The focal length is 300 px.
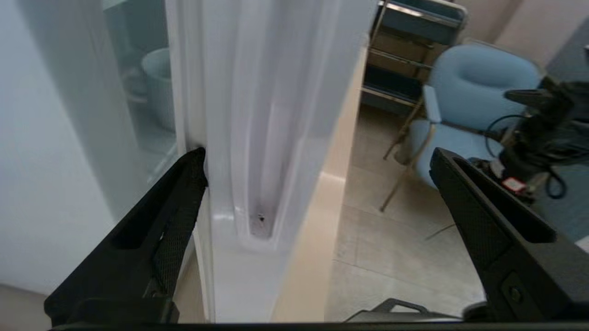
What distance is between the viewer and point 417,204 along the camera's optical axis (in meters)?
1.73

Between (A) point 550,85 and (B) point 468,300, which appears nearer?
(A) point 550,85

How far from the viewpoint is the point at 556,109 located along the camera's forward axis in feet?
1.70

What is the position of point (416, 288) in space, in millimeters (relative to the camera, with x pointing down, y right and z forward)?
(552, 553, 1363)

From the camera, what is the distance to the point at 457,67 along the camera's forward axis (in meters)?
1.40

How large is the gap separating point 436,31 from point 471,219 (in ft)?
6.03

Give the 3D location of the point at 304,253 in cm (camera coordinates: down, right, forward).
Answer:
(10.0, 1.1, 35.1)

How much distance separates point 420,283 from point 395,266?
0.428 ft

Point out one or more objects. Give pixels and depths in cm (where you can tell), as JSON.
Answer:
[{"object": "cup", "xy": [158, 88]}, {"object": "mini fridge", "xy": [46, 138]}, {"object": "blue chair", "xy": [479, 77], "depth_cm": 141.4}]

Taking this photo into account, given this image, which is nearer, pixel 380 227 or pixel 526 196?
pixel 526 196

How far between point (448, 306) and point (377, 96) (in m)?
1.30

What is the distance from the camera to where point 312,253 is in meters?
0.35

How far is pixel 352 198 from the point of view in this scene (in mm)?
1646

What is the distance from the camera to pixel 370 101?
2.05m

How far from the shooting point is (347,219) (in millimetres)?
1531

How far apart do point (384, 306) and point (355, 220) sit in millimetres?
526

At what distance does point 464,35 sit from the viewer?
177.5 cm

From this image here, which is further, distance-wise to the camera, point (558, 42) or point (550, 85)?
point (558, 42)
